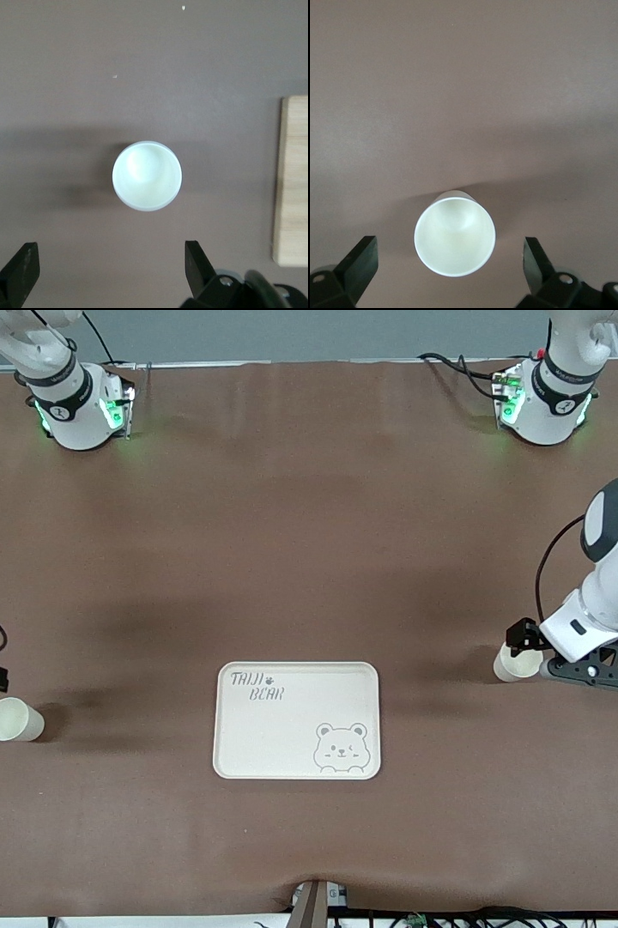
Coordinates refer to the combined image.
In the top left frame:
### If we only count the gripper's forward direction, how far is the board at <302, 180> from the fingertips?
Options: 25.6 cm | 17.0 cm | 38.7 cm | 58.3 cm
17.0 cm

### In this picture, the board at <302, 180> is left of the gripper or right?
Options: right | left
right

